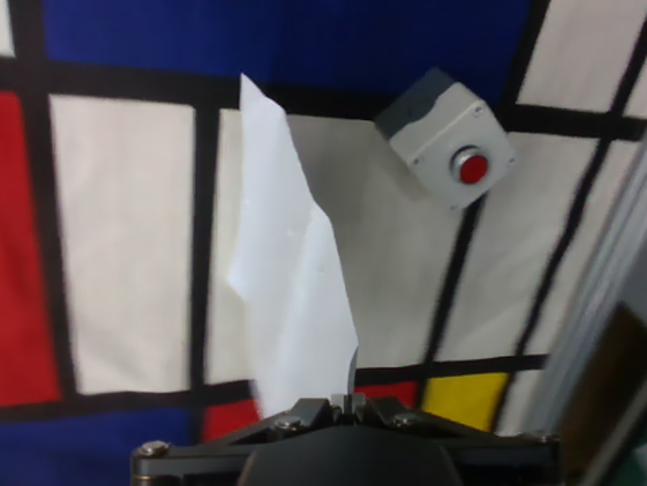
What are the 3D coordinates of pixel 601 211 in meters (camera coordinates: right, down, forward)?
(0.306, -0.035, 0.655)

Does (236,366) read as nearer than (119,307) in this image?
No

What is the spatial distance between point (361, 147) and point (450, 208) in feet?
0.326

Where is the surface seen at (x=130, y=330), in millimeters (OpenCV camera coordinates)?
(-179, 81, 582)

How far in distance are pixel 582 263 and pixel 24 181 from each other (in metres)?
0.574

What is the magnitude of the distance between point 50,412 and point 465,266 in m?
0.440

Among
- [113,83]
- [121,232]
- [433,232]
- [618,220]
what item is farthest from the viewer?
[618,220]

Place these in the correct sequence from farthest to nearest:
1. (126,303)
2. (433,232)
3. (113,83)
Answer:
(433,232)
(126,303)
(113,83)

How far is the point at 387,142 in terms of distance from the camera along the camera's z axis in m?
0.538

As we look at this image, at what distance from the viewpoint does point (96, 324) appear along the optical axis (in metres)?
0.569

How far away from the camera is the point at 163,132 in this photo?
19.05 inches

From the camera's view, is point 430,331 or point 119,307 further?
point 430,331

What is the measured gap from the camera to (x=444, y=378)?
2.435ft

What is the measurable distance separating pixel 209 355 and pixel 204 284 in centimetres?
9.1

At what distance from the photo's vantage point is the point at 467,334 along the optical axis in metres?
0.709

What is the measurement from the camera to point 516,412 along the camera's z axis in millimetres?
822

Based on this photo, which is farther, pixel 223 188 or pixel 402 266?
pixel 402 266

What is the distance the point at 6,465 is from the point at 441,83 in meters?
0.558

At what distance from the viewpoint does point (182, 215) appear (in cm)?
52.8

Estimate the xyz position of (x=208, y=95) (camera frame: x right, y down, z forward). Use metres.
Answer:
(-0.089, -0.114, 0.476)

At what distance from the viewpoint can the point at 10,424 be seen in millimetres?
606

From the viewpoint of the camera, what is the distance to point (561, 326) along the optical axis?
747 mm

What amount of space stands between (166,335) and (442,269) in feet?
0.942
